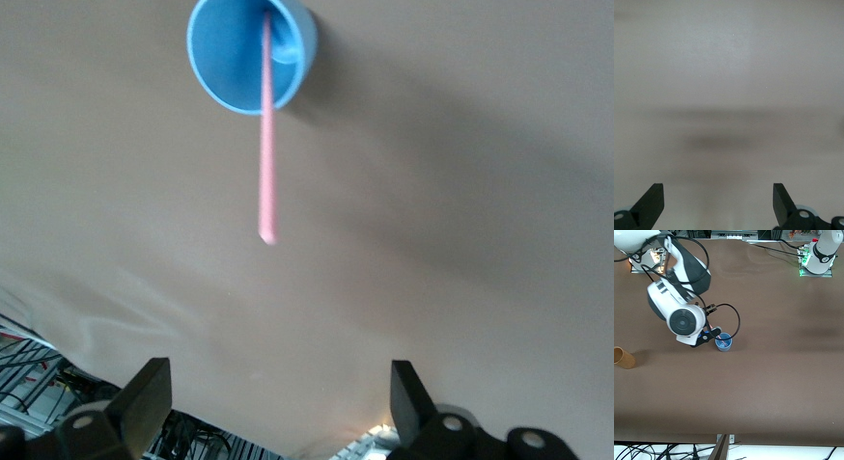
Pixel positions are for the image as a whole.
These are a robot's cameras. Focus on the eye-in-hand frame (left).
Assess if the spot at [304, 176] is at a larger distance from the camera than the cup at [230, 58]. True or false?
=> true
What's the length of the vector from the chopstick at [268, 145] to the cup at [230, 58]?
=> 0.105 m
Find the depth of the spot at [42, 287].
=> 0.617 m
